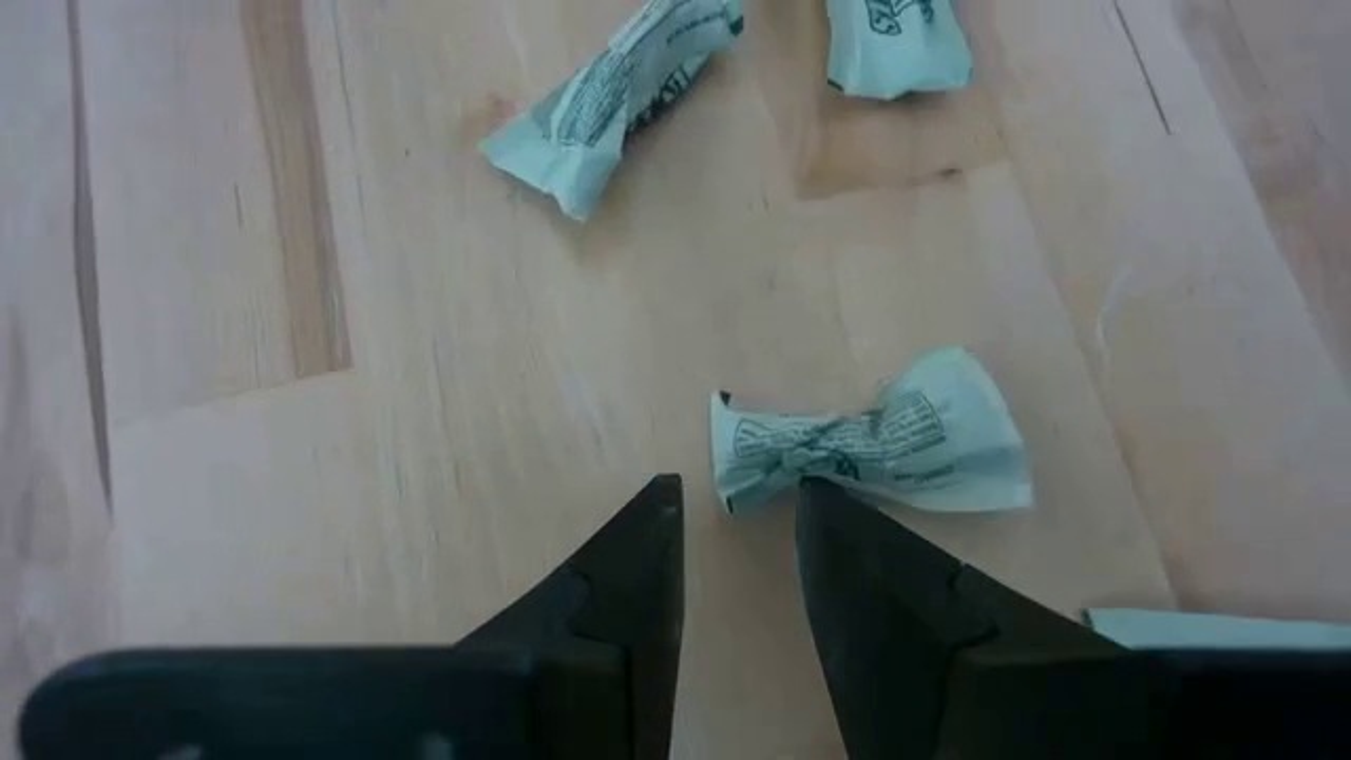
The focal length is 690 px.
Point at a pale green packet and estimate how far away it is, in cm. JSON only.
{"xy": [898, 41], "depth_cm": 13.3}
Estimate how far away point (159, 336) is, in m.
0.122
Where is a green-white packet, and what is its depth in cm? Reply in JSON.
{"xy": [925, 452], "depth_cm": 11.2}
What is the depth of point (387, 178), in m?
0.130
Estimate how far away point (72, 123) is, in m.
0.131
